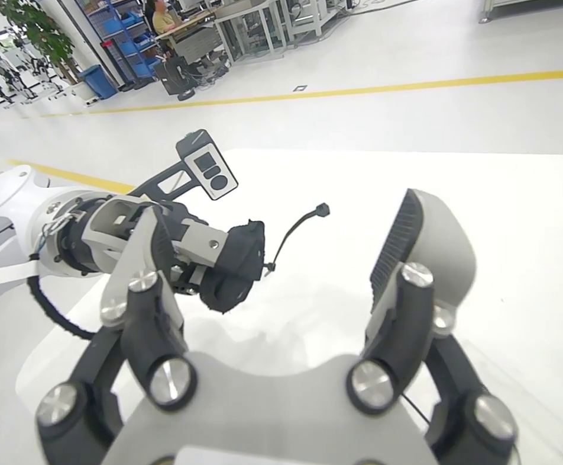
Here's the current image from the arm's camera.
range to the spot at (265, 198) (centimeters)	52.3
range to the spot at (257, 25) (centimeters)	341.3
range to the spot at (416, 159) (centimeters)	46.9
